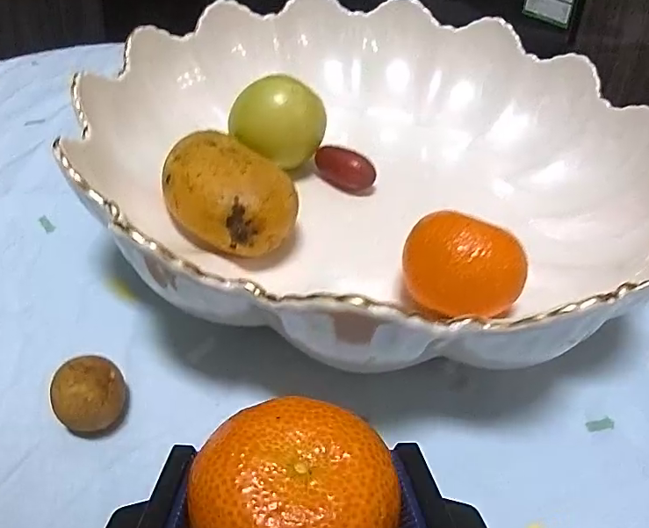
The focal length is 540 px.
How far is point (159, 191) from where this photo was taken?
23.2cm

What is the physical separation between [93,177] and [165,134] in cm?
8.0

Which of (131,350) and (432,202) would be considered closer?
(131,350)

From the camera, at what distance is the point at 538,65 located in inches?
11.71

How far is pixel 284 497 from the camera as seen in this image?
8.8cm

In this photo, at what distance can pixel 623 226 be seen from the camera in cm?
22.2

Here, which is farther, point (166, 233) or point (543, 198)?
point (543, 198)

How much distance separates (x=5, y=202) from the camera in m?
0.255

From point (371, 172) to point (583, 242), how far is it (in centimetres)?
10.7

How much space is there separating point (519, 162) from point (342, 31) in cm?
13.8

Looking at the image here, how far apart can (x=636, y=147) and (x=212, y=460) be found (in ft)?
0.821

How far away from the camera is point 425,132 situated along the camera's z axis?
0.317 m

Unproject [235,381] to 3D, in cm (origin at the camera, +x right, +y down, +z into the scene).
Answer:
(-3.2, 4.2, 18.9)

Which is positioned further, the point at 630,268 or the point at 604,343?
the point at 604,343

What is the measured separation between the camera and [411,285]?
0.200 metres

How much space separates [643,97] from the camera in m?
0.428

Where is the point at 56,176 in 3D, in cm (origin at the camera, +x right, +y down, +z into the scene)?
(-14.8, -5.2, 27.5)

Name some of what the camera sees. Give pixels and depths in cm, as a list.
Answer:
- mandarin [292, 507]: 8.6 cm
